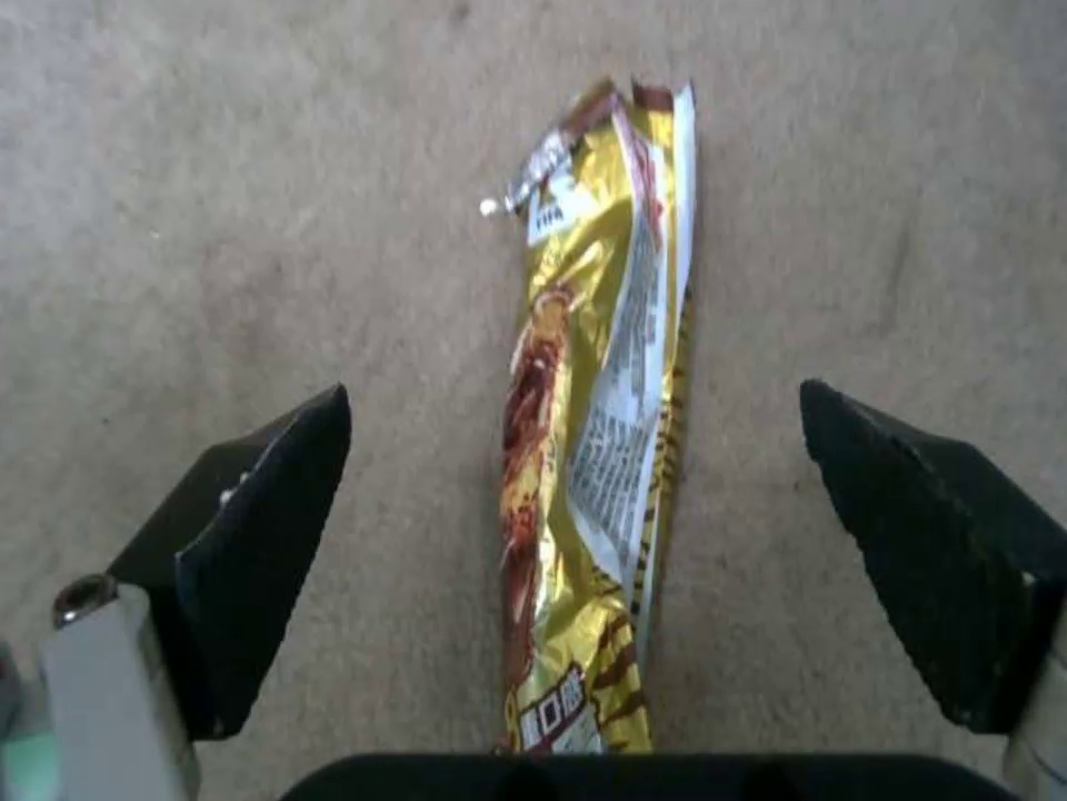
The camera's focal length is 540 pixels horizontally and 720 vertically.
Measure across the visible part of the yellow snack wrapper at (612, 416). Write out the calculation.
True size ≈ 5.1 cm
Edge pixels: (503, 414), (679, 418)
Size in the image = √((679 − 503)² + (418 − 414)²) = 176 px
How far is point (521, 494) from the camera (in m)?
0.136
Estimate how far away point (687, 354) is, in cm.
17.4
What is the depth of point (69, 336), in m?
0.191
